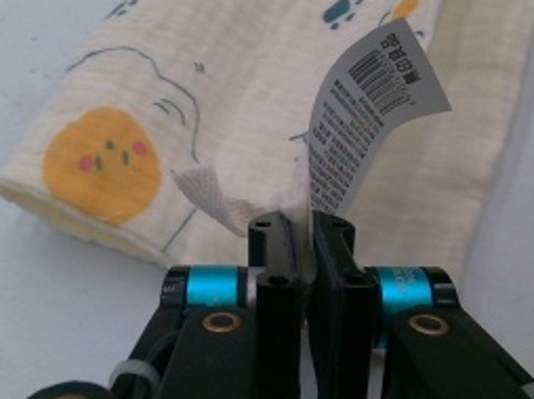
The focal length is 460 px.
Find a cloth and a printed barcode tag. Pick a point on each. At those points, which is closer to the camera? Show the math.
Cloth: pixel (251, 66), depth ~ 17.3 cm
Printed barcode tag: pixel (381, 87), depth ~ 10.6 cm
Comparison: 10.6 < 17.3
Answer: printed barcode tag
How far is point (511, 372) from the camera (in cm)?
6.1
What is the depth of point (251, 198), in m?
0.130
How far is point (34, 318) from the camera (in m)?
0.140
